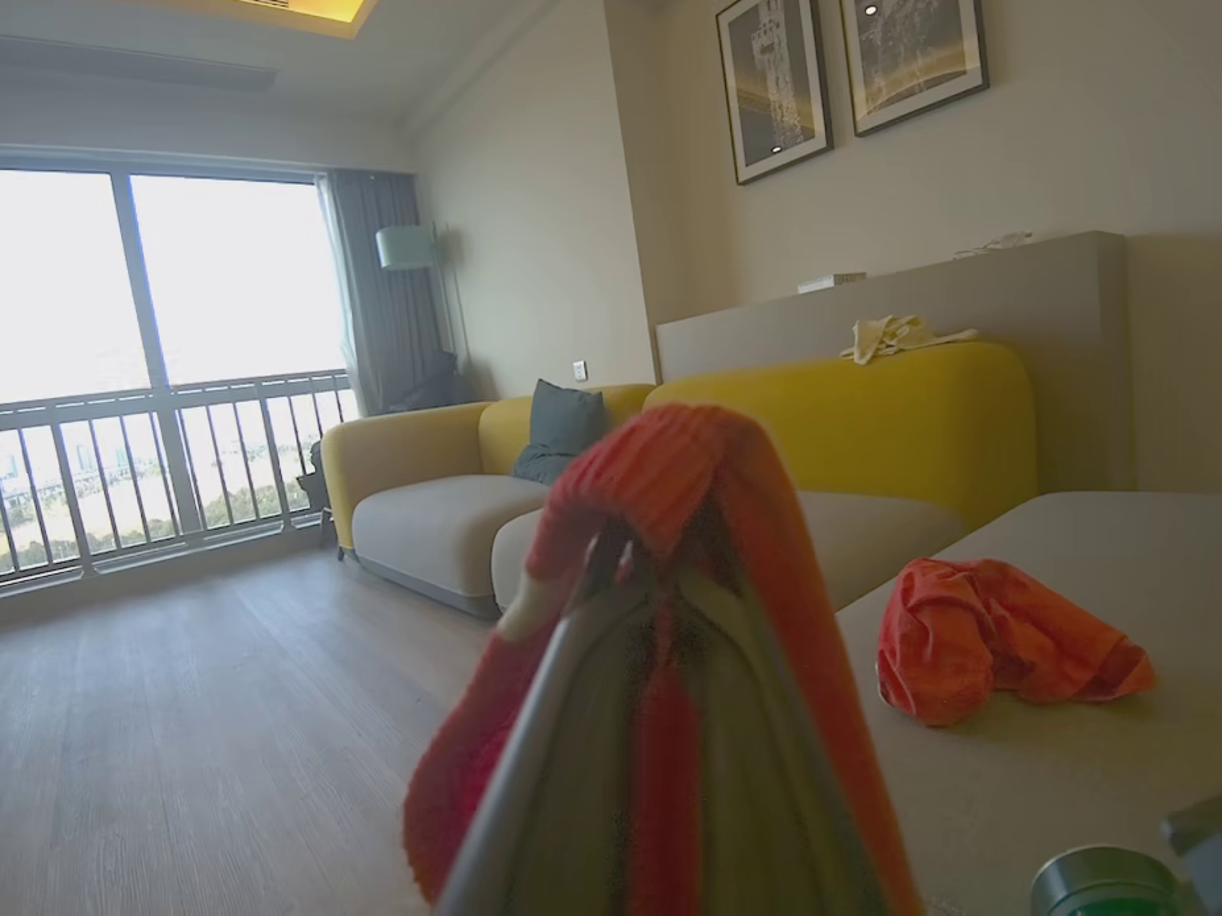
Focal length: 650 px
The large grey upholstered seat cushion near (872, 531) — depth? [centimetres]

116.4 centimetres

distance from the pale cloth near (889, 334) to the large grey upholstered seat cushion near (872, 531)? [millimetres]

573 millimetres

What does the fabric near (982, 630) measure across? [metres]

0.114 metres

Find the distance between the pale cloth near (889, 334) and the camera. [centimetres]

153.7 centimetres

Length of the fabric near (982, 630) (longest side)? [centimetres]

18.6 centimetres

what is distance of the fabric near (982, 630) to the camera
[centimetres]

54.7 centimetres

